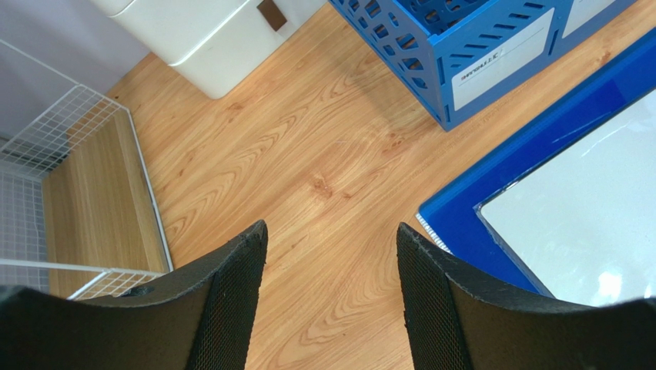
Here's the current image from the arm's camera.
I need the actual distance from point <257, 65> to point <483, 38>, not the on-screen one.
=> 12.2 in
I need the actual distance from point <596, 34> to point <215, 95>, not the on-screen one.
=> 16.9 in
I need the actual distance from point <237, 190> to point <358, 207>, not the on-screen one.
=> 6.1 in
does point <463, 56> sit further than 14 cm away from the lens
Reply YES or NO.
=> YES
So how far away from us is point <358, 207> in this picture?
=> 13.1 in
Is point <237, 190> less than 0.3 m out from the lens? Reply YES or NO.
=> NO
